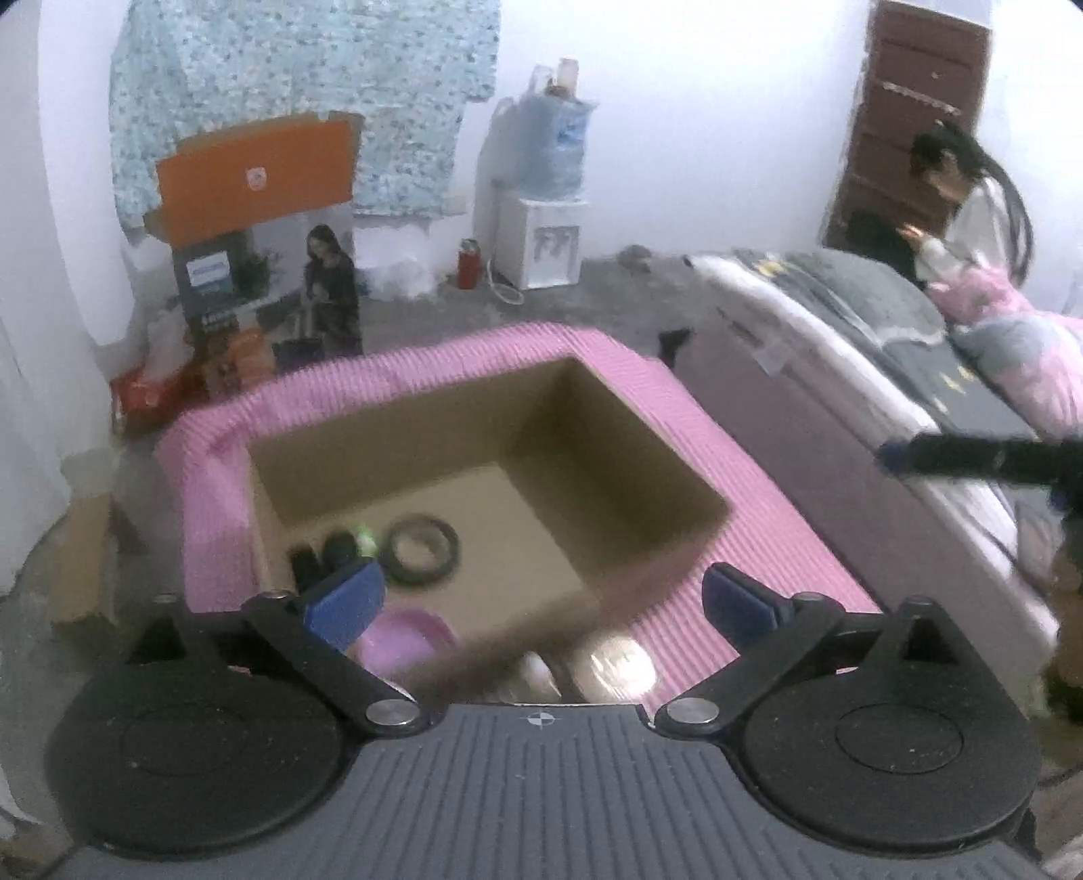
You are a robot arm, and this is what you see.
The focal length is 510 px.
To grasp the black tape roll at [434, 533], the gripper must open about 67 mm.
In this image, the depth of the black tape roll at [434, 533] is roughly 427 mm.
Straight-line distance, the cardboard box at [577, 514] to the black tape roll at [434, 533]: 132 mm.
From the lens, the cardboard box at [577, 514] is about 468 mm away.
